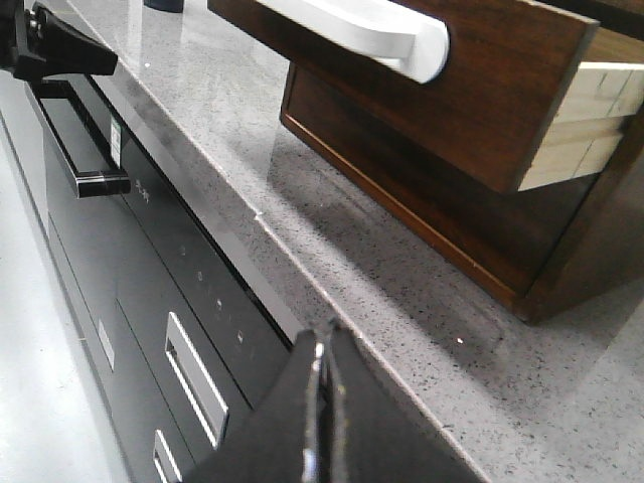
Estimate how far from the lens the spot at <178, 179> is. Around 52.4 cm
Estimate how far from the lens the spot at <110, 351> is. Around 96.0 cm
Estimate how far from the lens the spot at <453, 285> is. Around 36.0 cm
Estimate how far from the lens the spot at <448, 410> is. Around 26.1 cm
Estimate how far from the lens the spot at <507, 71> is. Around 21.7 cm
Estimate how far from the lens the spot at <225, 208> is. Around 42.8 cm
